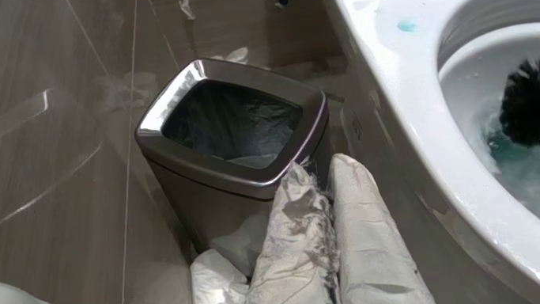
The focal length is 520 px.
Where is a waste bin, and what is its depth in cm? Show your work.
Location: (233, 123)
Edge pixels: (182, 223), (263, 70)
Apparent size = √((263 - 182)² + (223 - 70)²) = 173 px
Physical size ≈ 23.7 cm
Distance = focal length × physical size / apparent size = 520 × 23.7 / 173 = 71.2 cm
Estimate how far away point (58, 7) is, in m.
0.524
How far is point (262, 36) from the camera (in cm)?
107.2
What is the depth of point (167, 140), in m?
0.652
